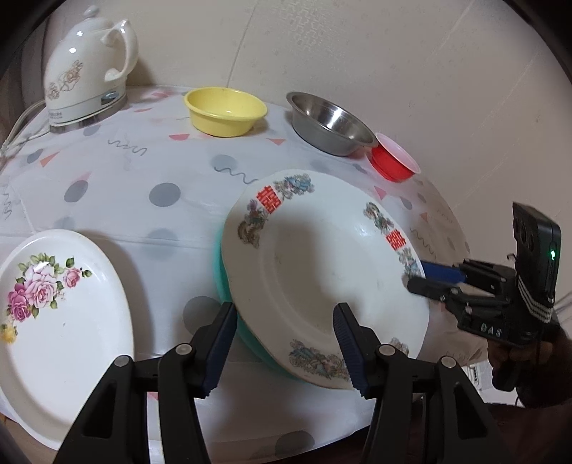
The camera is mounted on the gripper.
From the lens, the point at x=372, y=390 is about 6 cm away.
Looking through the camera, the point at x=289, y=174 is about 20 cm away.
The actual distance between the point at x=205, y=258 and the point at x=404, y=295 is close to 18 cm.
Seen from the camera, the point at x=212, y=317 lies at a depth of 14 cm.
